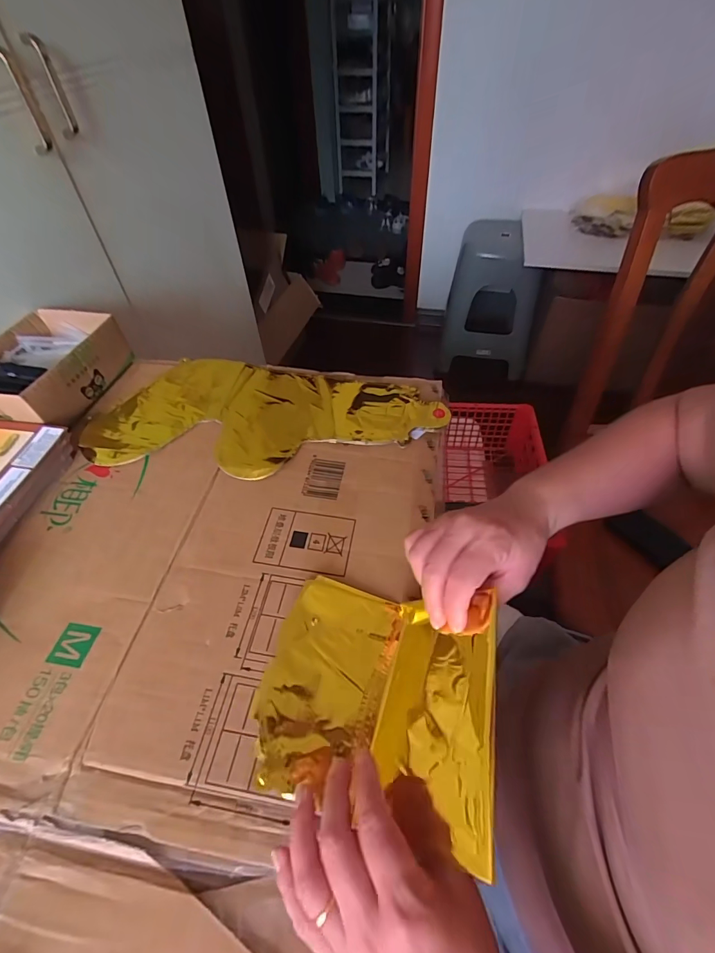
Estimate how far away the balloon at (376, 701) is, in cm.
29.5
